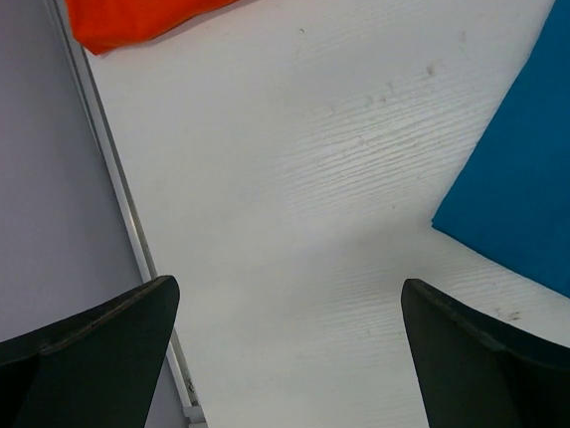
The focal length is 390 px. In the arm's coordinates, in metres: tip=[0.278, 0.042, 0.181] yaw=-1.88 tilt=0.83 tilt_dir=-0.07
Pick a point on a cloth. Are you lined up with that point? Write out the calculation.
Cloth: at (536, 201)
Spot straight below the gripper: (349, 244)
Gap right in the image ≈ 0.133 m
Gap up in the image ≈ 0.034 m
Image right, in the arm's axes = (cos(yaw), sin(yaw)) = (cos(-1.88), sin(-1.88)) = (-0.304, -0.953)
Image up, in the arm's axes = (-sin(yaw), cos(yaw)) = (0.953, -0.304)
Move = gap right × image right + gap up × image up = 0.133 × (-0.304, -0.953) + 0.034 × (0.953, -0.304) = (-0.008, -0.137) m
Target = tip + move = (0.278, 0.042) + (-0.008, -0.137) = (0.270, -0.095) m
Distance to move = √((-0.008)² + (-0.137)²) = 0.137 m
Lined up (within 0.02 m)? 0.137 ≥ 0.02, so no
